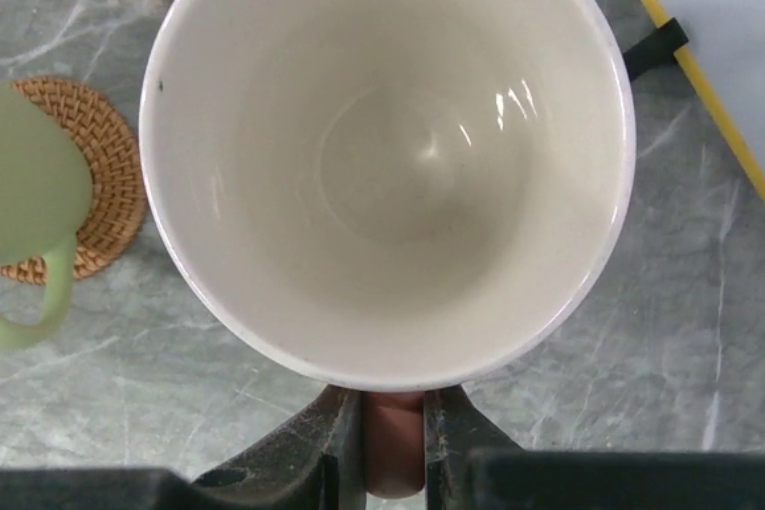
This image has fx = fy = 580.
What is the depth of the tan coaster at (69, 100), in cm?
27.7
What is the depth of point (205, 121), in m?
0.101
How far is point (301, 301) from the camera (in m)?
0.111
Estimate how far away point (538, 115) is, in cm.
11.4
